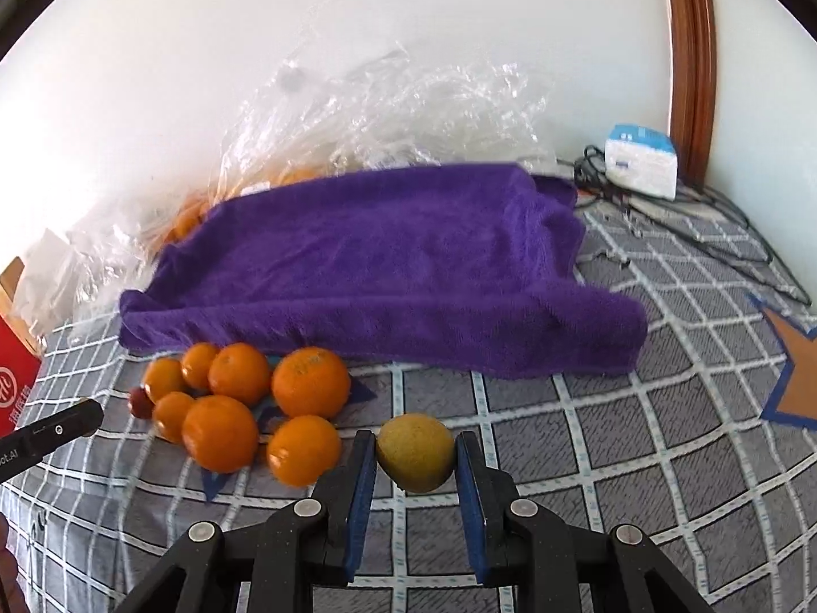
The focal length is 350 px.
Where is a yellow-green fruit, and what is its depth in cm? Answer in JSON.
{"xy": [416, 454], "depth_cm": 10.4}
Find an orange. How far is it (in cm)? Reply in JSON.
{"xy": [305, 446], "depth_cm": 14.5}
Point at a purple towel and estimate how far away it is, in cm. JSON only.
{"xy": [435, 266], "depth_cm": 24.4}
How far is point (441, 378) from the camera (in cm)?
18.7
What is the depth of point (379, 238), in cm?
28.3
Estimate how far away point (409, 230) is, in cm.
28.4
